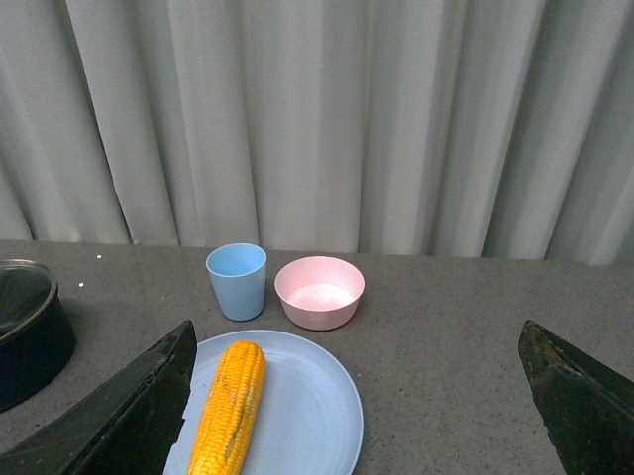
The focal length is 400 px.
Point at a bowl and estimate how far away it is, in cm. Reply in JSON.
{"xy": [320, 287], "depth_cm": 58.5}
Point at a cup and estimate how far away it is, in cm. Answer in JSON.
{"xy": [236, 266], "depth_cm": 55.3}
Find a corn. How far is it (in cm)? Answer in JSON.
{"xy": [225, 427], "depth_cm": 34.1}
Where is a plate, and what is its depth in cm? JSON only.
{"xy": [309, 423], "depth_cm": 39.3}
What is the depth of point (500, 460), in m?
0.365
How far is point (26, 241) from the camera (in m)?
0.724
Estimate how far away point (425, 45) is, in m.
0.513
